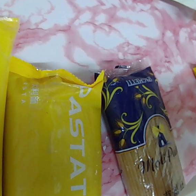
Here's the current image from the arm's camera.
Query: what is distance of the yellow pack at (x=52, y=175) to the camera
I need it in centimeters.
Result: 14.6 centimeters
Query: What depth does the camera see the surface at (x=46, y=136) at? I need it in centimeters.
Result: 15.1 centimeters
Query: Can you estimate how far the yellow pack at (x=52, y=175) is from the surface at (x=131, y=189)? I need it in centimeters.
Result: 8.7 centimeters
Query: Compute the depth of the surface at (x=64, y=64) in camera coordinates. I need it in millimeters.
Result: 209 millimeters
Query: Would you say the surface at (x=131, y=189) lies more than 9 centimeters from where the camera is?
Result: yes
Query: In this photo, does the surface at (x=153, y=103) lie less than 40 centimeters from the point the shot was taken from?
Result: yes
